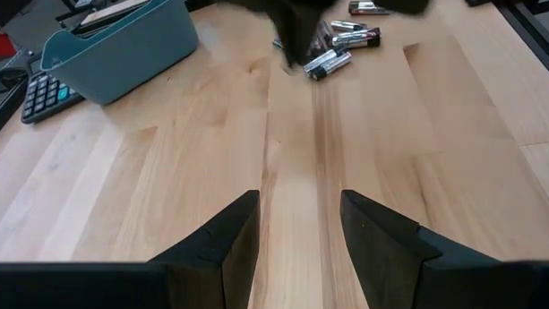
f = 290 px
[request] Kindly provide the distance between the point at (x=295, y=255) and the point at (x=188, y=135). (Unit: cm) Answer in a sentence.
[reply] Measured point to point, the point at (x=295, y=255) and the point at (x=188, y=135) are 18.4 centimeters apart.
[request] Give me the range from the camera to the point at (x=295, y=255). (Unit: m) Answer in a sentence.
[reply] The range from the camera to the point at (x=295, y=255) is 0.204 meters.
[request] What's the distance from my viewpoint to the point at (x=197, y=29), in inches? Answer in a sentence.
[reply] From the lens, the point at (x=197, y=29) is about 18.8 inches away.
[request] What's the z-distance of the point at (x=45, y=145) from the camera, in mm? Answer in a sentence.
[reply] The camera is separated from the point at (x=45, y=145) by 414 millimeters.
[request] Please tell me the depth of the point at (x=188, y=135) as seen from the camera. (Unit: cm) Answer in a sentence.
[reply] The distance between the lens and the point at (x=188, y=135) is 32.1 centimeters.
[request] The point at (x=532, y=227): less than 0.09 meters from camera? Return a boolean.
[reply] False
